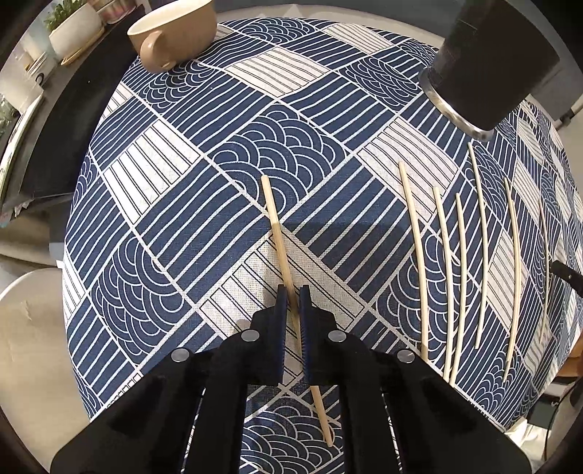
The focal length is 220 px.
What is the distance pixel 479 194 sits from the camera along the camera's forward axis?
0.490ft

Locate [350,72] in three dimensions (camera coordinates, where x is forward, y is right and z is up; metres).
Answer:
(0.173, 0.059, 0.165)

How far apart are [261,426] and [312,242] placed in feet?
0.428

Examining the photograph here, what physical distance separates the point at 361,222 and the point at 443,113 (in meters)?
0.171

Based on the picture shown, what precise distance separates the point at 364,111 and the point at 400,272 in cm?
13.3

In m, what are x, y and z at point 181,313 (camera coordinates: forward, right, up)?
(0.125, -0.070, -0.048)

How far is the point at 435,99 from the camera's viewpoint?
16.8cm

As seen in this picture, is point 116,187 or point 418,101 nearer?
point 116,187

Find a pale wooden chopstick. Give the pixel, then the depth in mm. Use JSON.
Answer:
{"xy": [276, 226], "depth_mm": 138}

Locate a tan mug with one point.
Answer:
(175, 31)

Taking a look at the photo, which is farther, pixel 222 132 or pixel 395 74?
pixel 395 74

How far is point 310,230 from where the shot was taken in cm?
13.8

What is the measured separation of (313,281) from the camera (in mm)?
132

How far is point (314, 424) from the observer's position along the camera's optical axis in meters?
0.111

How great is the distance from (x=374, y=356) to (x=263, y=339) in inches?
1.57

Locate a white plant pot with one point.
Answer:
(74, 27)

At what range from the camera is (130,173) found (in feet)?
0.472

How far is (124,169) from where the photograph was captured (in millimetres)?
145

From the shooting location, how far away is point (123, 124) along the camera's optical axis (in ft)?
0.510

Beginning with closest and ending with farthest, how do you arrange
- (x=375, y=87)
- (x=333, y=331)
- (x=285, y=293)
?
(x=333, y=331)
(x=285, y=293)
(x=375, y=87)
